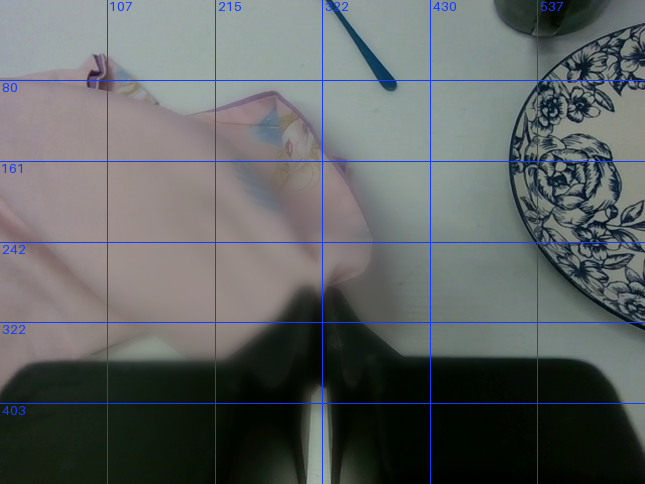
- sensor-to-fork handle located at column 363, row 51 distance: 33.7cm
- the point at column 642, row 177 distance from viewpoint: 25.0cm
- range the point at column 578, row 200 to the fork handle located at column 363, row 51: 20.5cm
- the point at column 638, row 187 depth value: 24.9cm
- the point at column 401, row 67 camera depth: 32.5cm
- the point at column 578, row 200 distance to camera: 25.4cm
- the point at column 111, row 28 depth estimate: 42.2cm
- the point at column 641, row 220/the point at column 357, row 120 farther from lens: the point at column 357, row 120
